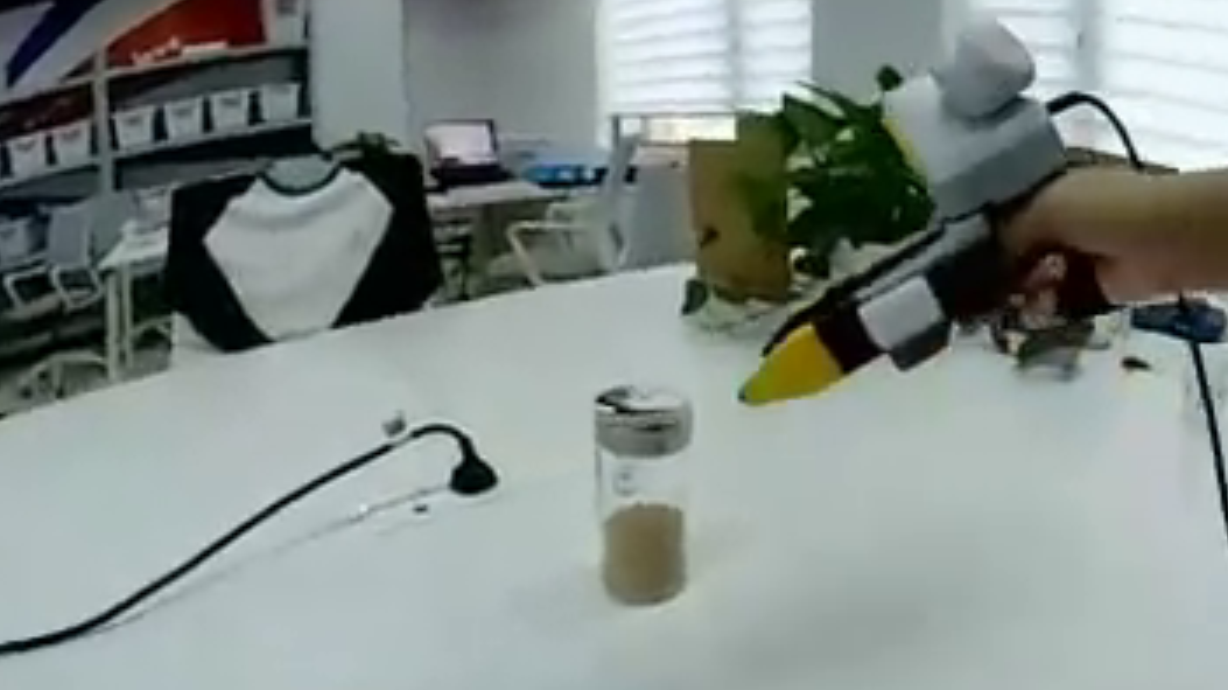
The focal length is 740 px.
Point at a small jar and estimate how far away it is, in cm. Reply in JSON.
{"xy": [641, 429], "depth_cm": 40.0}
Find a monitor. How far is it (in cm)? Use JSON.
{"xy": [456, 141], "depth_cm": 317.8}
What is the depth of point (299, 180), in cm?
110.8
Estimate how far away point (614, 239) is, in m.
2.764
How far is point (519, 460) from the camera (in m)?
0.636
